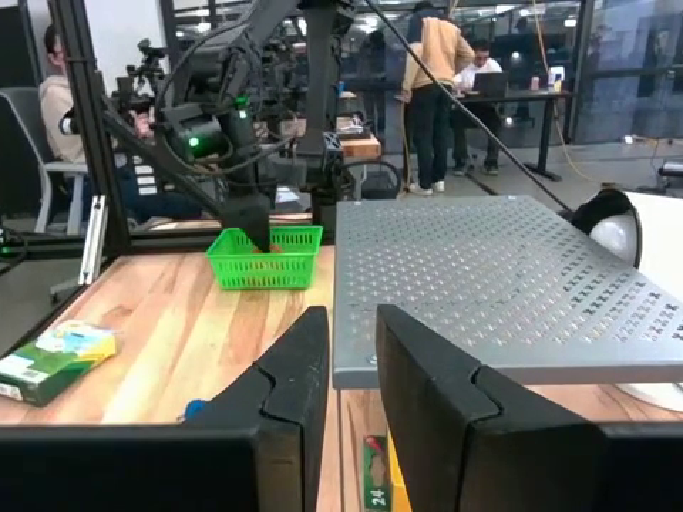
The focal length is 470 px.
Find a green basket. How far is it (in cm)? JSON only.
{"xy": [248, 270], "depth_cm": 62.3}
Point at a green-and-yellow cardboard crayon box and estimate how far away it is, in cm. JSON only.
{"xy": [39, 370], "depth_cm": 43.6}
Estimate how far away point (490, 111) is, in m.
3.723
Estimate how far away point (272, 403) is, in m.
0.063
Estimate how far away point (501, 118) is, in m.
3.872
